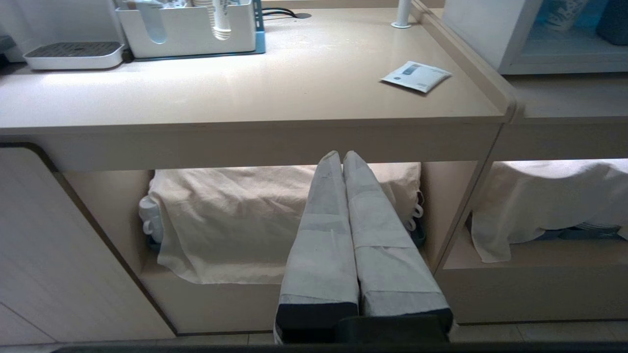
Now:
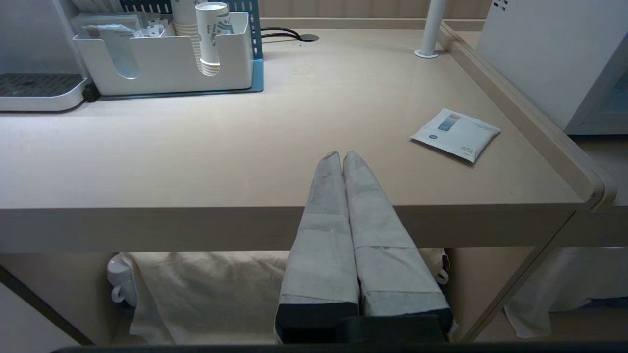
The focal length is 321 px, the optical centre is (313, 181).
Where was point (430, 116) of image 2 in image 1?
[398, 66]
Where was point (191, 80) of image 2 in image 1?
[207, 44]
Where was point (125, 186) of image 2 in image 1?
[165, 111]
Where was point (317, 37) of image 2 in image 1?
[309, 15]
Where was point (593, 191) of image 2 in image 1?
[508, 106]
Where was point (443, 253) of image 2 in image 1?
[418, 190]
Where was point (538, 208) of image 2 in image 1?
[470, 120]
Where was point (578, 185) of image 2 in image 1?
[499, 103]
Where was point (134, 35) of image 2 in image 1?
[163, 7]
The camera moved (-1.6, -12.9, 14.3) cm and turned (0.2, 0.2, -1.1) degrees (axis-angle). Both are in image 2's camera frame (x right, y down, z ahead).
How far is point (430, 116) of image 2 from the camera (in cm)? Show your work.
In image 1: (398, 66)
Lens distortion: small
Without the rotation = (398, 66) rotated by (-0.2, -0.2, 1.1) degrees = (399, 69)
Parallax in y = 69 - 116 = -47 px
Pixels from centre = 69 - 181 = -112 px
Depth = (focal length * move down - pixels from centre * move ahead) / parallax = (321 * (-12.9) - (-112) * 14.3) / (-47) = (-4140.9 - (-1601.6)) / (-47) = -2539.3 / (-47) = 54.0 cm
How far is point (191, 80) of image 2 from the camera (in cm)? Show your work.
In image 1: (207, 44)
Lens distortion: small
Without the rotation = (207, 44) rotated by (-0.2, -0.2, 1.1) degrees = (209, 43)
Parallax in y = 43 - 80 = -37 px
Pixels from centre = 43 - 181 = -138 px
Depth = (focal length * move down - pixels from centre * move ahead) / parallax = (321 * (-12.9) - (-138) * 14.3) / (-37) = (-4140.9 - (-1973.4)) / (-37) = -2167.5 / (-37) = 58.6 cm
